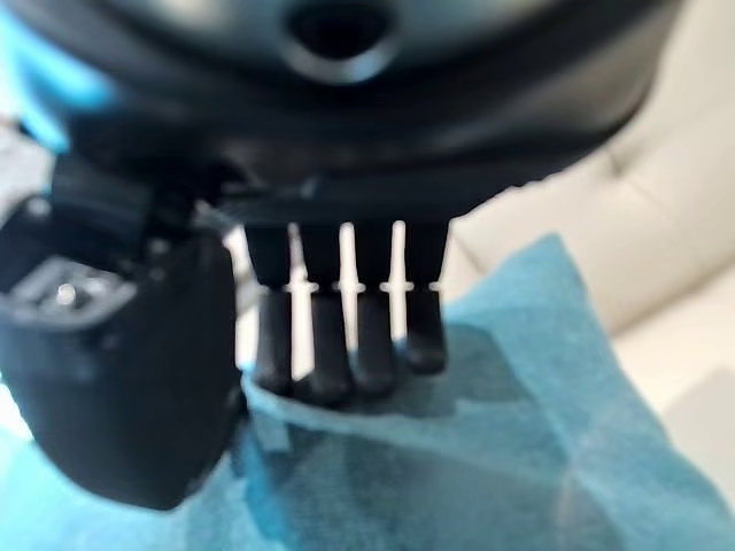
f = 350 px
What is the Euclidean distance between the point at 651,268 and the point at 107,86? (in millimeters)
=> Estimated: 548 millimeters.
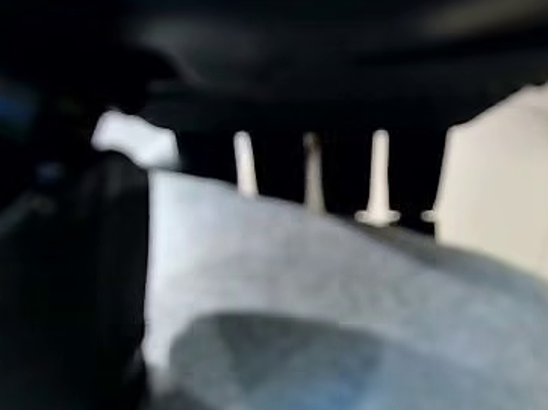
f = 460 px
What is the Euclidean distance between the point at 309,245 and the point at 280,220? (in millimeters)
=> Estimated: 10 millimeters.
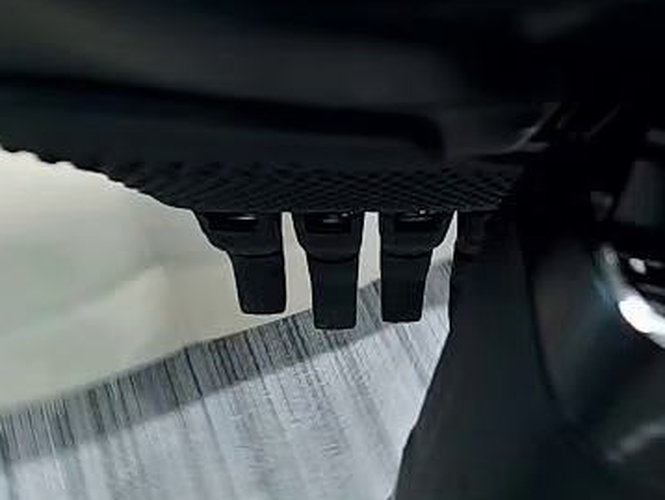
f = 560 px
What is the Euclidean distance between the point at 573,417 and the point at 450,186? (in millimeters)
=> Estimated: 37 millimeters.
